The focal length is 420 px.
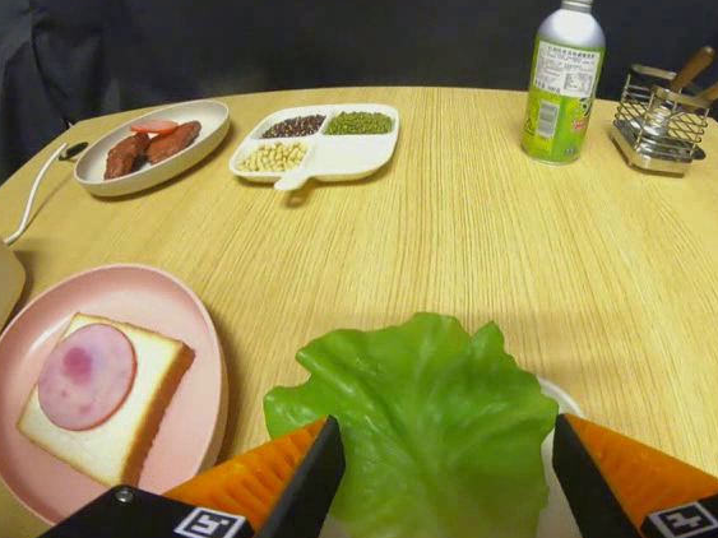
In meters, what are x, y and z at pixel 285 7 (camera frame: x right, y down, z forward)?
(-0.148, -0.477, 0.545)

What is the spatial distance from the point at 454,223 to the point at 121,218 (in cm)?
31.5

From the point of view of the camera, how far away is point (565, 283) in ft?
0.804

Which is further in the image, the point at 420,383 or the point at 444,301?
the point at 444,301

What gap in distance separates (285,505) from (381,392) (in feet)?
0.237

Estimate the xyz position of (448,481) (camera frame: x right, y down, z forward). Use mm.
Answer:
(27, 85, 126)

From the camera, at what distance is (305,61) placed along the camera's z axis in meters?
0.621

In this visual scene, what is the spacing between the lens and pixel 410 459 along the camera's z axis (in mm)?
135

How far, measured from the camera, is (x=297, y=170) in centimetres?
35.1

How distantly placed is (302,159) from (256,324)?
188 mm

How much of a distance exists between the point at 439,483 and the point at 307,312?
15.1cm

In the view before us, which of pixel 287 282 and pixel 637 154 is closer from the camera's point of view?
pixel 287 282

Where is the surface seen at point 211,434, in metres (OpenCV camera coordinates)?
(-0.068, 0.081, 0.163)

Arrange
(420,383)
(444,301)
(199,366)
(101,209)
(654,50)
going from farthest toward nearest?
(654,50) → (101,209) → (444,301) → (199,366) → (420,383)

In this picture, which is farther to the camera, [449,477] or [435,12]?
[435,12]

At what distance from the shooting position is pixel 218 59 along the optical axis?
648mm

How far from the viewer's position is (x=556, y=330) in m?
0.219

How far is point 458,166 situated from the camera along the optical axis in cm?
36.8

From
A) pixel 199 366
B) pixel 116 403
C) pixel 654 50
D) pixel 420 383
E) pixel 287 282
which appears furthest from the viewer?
pixel 654 50

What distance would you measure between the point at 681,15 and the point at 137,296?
2.575 ft

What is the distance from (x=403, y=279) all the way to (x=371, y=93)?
39.3cm

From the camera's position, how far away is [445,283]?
10.20 inches

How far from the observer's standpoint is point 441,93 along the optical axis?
521 millimetres
